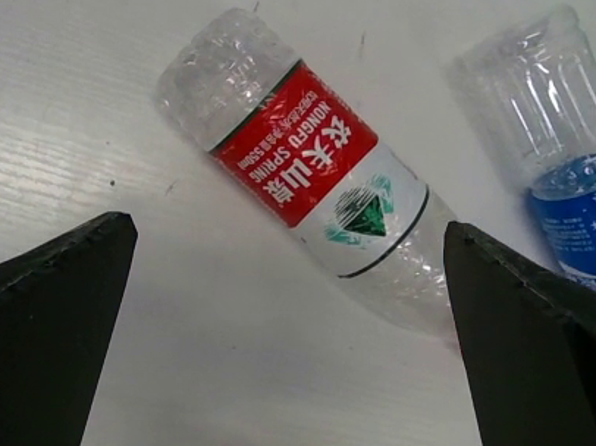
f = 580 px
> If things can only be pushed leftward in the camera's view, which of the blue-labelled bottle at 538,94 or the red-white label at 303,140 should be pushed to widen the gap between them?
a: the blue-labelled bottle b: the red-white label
b
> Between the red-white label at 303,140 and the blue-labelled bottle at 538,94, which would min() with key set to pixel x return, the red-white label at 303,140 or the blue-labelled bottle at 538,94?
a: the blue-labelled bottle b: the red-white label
b
